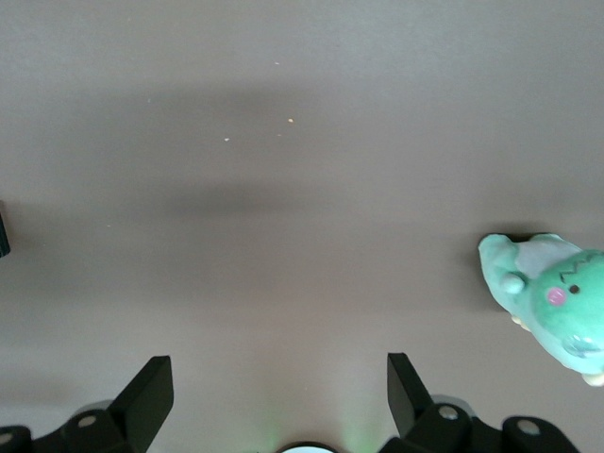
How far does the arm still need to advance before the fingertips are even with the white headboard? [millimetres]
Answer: The camera can't see the white headboard from here.
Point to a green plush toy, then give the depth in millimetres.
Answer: (557,300), 343 millimeters
